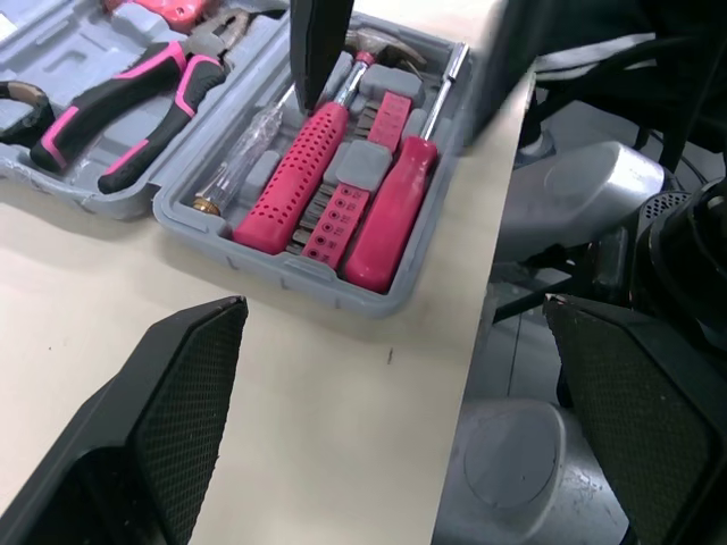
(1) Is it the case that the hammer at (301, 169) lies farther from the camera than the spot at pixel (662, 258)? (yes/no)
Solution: No.
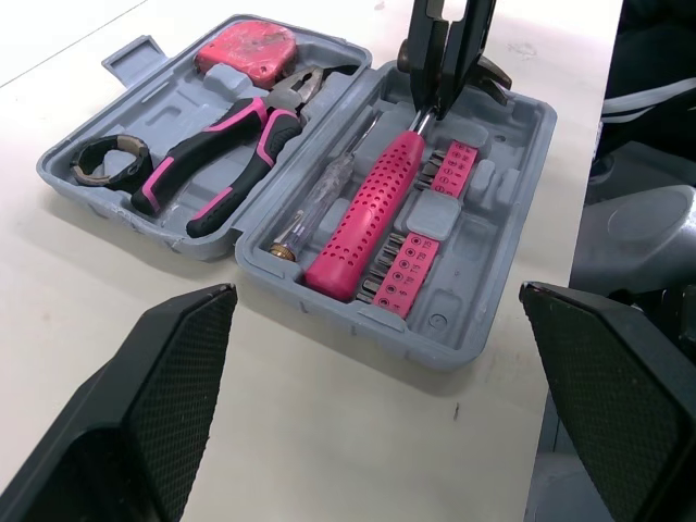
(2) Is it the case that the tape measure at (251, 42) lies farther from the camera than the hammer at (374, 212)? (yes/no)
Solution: Yes.
